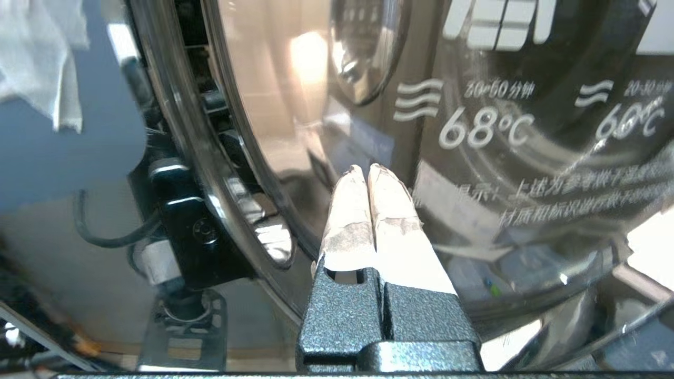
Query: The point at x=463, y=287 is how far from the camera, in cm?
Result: 66.8
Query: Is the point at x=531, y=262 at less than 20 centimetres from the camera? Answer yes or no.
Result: No.
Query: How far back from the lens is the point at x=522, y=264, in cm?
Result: 53.8
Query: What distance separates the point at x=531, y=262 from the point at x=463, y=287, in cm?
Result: 17.6
